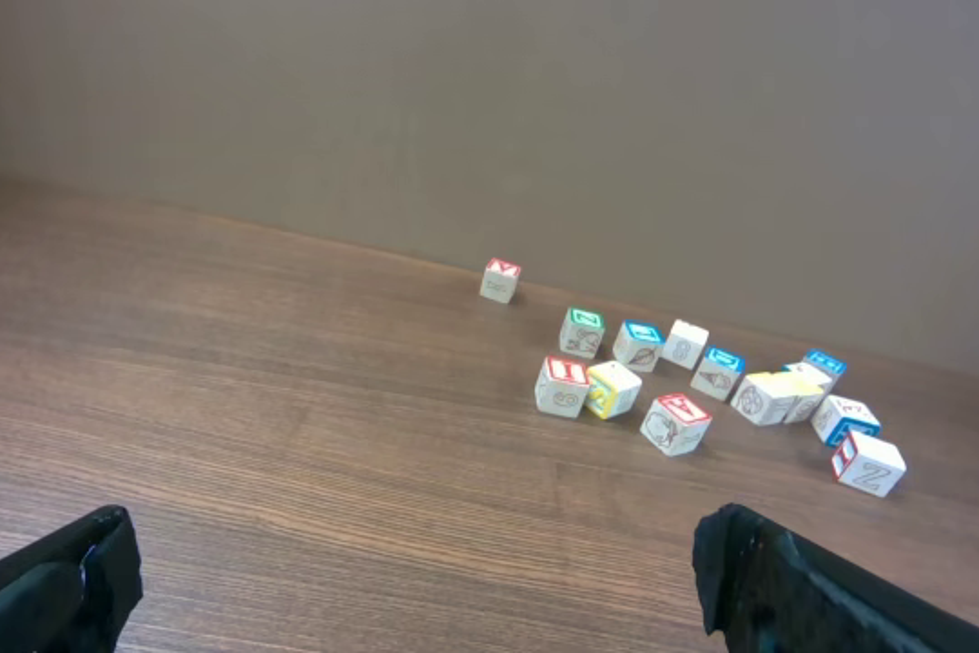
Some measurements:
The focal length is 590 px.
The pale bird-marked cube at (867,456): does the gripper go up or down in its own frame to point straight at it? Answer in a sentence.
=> For pointing at the pale bird-marked cube at (867,456), the required vertical shift in gripper coordinates is down.
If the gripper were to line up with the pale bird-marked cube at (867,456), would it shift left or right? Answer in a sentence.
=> To line up with the pale bird-marked cube at (867,456), the gripper must shift right.
